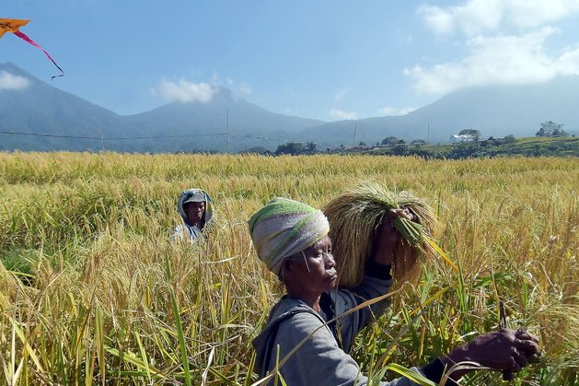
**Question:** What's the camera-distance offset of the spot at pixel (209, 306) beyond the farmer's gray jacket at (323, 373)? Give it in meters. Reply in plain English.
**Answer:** The gap is 0.86m.

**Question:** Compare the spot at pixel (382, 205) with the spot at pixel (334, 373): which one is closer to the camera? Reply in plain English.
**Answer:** The spot at pixel (334, 373) is nearer.

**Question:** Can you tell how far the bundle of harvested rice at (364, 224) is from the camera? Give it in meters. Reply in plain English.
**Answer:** Roughly 1.71m from the viewpoint.

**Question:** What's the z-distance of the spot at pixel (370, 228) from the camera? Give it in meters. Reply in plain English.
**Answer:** I'd say 1.72m.

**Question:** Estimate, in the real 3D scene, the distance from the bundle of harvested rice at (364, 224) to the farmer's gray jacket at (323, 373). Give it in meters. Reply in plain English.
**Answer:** Approximately 0.61m.

